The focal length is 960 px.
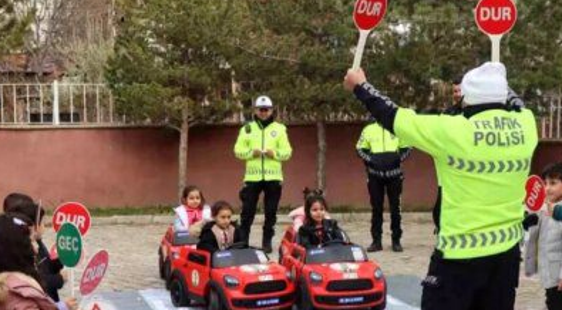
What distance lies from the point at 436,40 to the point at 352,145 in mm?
3180

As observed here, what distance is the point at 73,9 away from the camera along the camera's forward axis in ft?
114

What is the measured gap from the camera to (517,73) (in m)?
15.3

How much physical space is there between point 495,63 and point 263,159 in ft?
22.3

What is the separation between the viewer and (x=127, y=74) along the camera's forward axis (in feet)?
55.1

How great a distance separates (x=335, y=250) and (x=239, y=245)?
2.68 ft

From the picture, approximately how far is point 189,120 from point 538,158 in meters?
6.28

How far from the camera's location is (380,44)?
16.0 metres

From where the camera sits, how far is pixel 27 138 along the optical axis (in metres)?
17.4

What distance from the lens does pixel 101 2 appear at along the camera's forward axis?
36.1 m

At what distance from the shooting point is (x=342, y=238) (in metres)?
8.62

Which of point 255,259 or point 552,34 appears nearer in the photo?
point 255,259

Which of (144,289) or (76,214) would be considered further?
(144,289)

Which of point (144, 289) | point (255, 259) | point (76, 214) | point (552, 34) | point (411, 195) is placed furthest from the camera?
point (411, 195)

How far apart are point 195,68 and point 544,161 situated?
6.33 m

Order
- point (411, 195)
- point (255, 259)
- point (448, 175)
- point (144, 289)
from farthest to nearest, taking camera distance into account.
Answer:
point (411, 195) > point (144, 289) > point (255, 259) > point (448, 175)

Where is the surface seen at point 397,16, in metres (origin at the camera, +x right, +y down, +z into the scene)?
(1.87, -2.22, 15.40)

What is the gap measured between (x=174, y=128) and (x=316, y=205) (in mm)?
8867

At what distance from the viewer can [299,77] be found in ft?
54.9

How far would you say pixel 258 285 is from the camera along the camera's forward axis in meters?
7.98

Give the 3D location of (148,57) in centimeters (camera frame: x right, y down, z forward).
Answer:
(-224, -165, 1658)

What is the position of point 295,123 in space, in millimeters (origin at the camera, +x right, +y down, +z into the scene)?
(265, -592, 17886)
